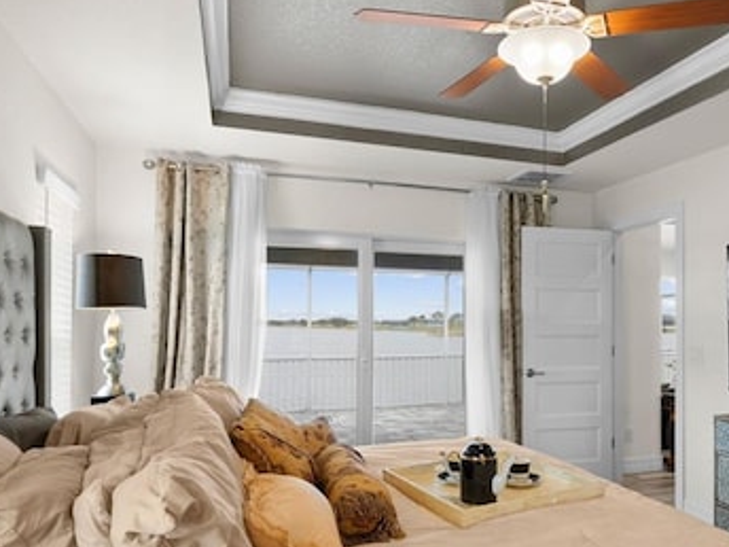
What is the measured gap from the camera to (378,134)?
4.19m

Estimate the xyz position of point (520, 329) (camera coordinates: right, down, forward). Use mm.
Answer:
(1293, 464, 4892)

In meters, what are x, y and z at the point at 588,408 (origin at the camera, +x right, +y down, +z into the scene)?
(1.84, 1.11, 4.75)

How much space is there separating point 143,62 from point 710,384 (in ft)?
12.1

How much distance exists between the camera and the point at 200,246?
458cm

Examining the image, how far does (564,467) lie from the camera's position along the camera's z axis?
8.29 ft

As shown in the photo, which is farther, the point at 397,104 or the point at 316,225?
the point at 316,225

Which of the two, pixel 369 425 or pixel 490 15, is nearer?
pixel 490 15

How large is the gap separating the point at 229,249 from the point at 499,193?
2.10m

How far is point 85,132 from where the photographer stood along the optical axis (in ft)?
13.8

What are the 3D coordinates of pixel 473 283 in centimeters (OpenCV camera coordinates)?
(91, 8, 493)

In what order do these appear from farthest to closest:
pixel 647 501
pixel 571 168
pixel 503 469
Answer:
pixel 571 168, pixel 503 469, pixel 647 501

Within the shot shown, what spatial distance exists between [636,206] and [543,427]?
1.90 m

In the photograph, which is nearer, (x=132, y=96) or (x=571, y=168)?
(x=132, y=96)

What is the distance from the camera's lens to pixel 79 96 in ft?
11.7

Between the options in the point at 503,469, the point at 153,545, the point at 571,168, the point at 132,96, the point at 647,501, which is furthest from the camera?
the point at 571,168

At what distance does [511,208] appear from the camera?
5021mm

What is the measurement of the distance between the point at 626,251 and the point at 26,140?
4.29 metres

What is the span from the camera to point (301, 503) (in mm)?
1617

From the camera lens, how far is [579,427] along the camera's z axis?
4.71 meters

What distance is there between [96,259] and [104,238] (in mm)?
1132

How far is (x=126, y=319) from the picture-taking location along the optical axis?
445cm

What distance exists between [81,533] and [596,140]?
3738 mm
